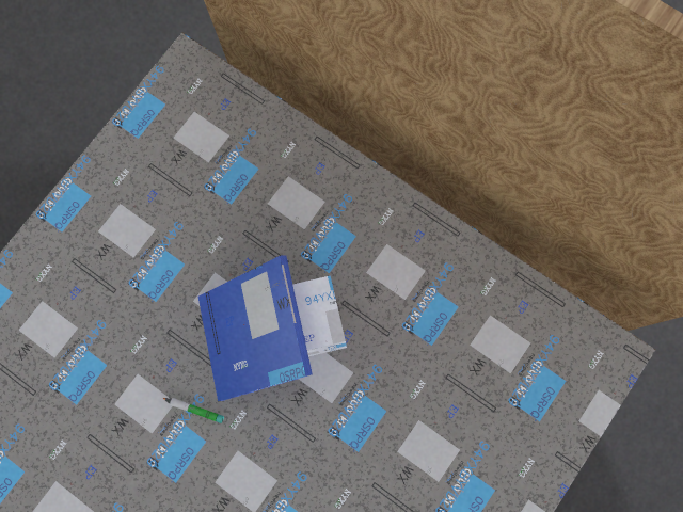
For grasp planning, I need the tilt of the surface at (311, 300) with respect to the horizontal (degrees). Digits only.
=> 0
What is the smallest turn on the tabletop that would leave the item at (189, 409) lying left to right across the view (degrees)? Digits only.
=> 19
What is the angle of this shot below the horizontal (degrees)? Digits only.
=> 78
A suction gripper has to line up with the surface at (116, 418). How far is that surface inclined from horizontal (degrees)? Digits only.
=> 0
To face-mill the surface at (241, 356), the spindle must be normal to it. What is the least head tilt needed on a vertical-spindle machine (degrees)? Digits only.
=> 45
